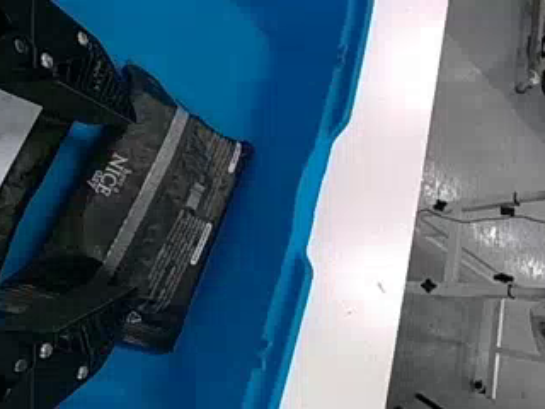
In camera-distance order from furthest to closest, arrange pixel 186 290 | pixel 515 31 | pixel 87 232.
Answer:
pixel 515 31, pixel 186 290, pixel 87 232

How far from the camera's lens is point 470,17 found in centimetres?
225.5

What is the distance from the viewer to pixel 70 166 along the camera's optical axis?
0.625 feet

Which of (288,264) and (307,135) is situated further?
(307,135)

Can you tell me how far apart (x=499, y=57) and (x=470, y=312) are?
1673 millimetres

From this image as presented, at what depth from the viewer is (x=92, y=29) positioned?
0.206 metres

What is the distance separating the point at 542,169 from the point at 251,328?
3119 mm

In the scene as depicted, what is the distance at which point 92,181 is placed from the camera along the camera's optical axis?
0.175 meters

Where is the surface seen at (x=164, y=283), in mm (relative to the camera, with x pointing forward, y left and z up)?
(190, 56, -41)

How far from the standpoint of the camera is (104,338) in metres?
0.143

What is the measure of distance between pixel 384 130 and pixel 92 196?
28.2 centimetres

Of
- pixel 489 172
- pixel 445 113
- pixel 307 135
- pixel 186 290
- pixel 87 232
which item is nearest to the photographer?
pixel 87 232

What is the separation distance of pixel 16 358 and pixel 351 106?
19.7 centimetres

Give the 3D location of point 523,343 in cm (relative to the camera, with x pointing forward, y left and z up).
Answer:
(210.6, -141.2, -78.3)

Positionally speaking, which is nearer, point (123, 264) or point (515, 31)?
point (123, 264)

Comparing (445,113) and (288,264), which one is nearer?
(288,264)

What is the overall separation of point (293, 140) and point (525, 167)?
2794 millimetres

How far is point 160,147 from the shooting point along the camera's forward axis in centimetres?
19.7

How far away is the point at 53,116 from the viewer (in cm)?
17.0

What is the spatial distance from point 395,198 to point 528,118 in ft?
9.321

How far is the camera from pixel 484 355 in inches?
74.69

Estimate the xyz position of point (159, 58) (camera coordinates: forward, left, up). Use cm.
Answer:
(22.8, 7.1, 9.1)

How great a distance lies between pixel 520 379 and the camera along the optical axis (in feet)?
6.807
